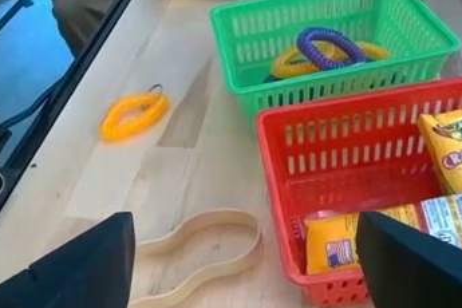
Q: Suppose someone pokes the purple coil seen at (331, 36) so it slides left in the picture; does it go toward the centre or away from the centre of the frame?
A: toward the centre
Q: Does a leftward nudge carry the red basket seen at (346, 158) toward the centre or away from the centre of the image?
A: toward the centre
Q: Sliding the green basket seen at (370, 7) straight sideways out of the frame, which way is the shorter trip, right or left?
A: right
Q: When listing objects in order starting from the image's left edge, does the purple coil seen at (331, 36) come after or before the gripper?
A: after
